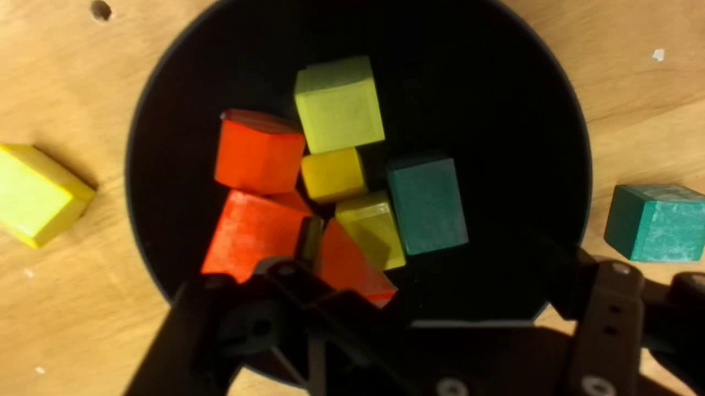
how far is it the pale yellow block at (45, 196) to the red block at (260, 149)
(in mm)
Roughly 111 mm in a straight line.
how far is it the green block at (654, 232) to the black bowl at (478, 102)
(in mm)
Roughly 107 mm in a straight line.
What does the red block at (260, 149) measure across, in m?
About 0.035 m, judging by the image.
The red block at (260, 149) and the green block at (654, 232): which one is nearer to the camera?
Looks like the red block.
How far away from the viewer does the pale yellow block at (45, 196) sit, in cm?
About 19.0 cm from the camera.
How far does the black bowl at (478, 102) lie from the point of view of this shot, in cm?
18.0 cm.
